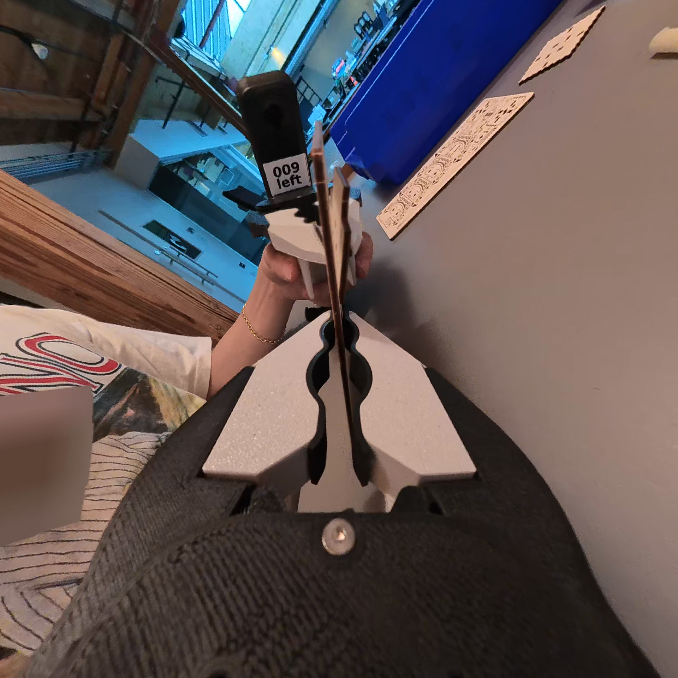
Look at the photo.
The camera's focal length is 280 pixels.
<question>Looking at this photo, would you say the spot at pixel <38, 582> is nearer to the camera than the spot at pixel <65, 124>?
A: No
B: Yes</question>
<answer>B</answer>
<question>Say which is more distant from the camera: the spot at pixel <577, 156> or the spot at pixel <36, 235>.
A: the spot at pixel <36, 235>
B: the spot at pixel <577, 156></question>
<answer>A</answer>
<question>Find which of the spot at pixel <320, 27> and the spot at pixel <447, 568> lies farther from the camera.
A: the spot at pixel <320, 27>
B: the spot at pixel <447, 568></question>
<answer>A</answer>
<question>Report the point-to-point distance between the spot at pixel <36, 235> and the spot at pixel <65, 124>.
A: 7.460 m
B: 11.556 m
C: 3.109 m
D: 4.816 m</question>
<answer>D</answer>
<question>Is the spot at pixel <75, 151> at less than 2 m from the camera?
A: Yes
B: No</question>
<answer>B</answer>
